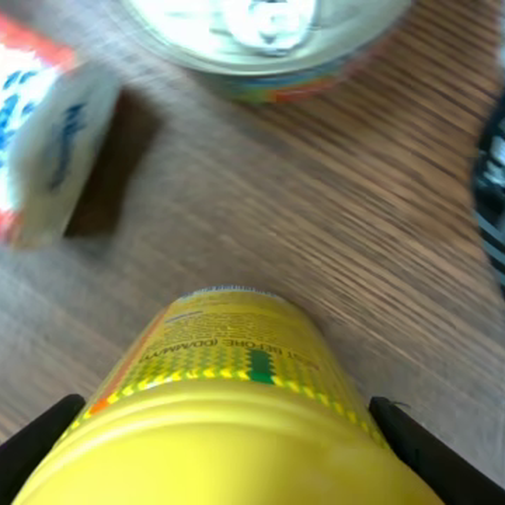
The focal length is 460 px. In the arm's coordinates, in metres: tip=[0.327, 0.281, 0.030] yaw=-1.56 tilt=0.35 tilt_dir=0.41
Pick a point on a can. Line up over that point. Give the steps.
Can: at (223, 421)
Where the gripper would land: (246, 353)
Offset right in the picture: about 0.005 m (measured in the arm's xy plane; from this camera angle, the point appears left of the landing spot)
Offset up in the picture: about 0.018 m (measured in the arm's xy plane; from this camera angle, the point appears below the landing spot)
Picture right, in the arm's axes = (cos(yaw), sin(yaw)) = (cos(-1.56), sin(-1.56)) = (0.011, -1.000)
Picture up, in the arm's axes = (-sin(yaw), cos(yaw)) = (1.000, 0.011)
Move = offset right * picture right + offset up * picture up = 0.005 * (0.011, -1.000) + 0.018 * (1.000, 0.011) = (0.018, -0.005) m
Goal = tip + move = (0.327, 0.281) + (0.018, -0.005) = (0.345, 0.276) m
Length of the move = sqrt(0.018^2 + (-0.005)^2) = 0.019 m
Already lined up (within 0.02 m)? 0.019 < 0.02, so yes
